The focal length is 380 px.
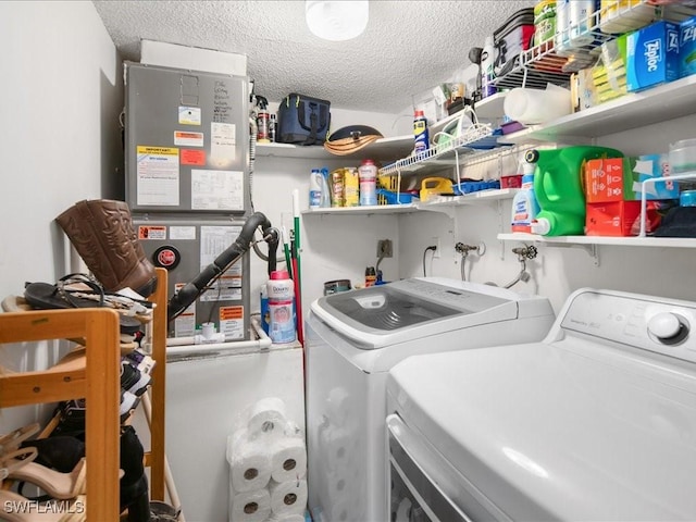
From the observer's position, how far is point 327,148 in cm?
239

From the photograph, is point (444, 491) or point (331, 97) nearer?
point (444, 491)

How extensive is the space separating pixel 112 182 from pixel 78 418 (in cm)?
140

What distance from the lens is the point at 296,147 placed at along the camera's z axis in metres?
2.42

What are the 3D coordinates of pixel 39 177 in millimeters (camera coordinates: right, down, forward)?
(-946, -255, 1155)

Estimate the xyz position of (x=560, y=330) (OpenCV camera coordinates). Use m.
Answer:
(0.71, 0.23, 1.26)

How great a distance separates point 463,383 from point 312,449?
1.24 metres

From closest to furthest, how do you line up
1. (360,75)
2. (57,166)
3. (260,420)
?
1. (57,166)
2. (260,420)
3. (360,75)

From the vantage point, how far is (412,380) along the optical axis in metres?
1.00

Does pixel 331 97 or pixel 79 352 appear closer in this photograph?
pixel 79 352

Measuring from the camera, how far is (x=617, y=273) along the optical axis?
138 cm

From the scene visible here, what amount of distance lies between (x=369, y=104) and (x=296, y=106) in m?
0.66

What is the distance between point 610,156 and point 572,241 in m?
0.33

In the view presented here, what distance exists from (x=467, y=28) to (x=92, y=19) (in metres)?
1.69

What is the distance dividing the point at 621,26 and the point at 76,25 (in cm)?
184

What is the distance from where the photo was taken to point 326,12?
142cm

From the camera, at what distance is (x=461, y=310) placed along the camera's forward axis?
1371 mm

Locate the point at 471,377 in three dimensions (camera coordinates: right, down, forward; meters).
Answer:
(0.32, 0.30, 0.97)

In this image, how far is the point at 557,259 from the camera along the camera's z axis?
5.33 ft

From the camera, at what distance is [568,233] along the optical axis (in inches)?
47.4

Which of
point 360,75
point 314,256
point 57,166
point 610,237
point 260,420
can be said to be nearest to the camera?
point 610,237

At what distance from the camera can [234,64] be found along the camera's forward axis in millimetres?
2037

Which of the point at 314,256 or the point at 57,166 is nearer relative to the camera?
the point at 57,166
